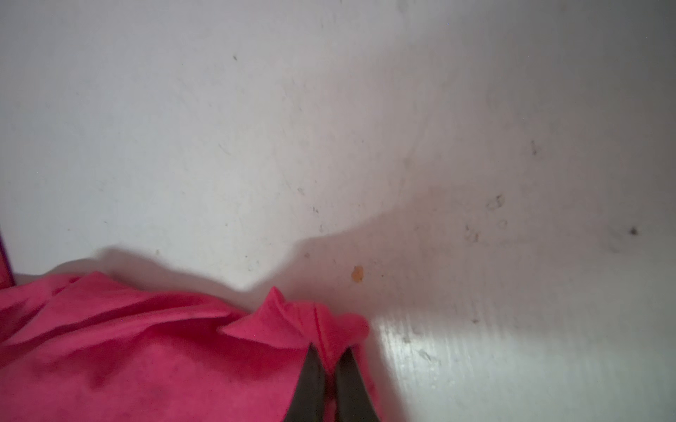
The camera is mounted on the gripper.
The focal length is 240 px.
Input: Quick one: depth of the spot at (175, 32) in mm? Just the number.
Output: 132
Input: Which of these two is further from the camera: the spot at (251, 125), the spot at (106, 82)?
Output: spot at (106, 82)
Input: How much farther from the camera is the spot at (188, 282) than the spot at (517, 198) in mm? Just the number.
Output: 56
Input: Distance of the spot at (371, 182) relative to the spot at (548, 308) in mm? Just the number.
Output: 82
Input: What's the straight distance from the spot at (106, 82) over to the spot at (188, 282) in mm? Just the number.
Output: 132
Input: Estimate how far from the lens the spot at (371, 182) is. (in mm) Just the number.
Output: 107
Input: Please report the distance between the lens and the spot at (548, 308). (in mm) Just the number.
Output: 91
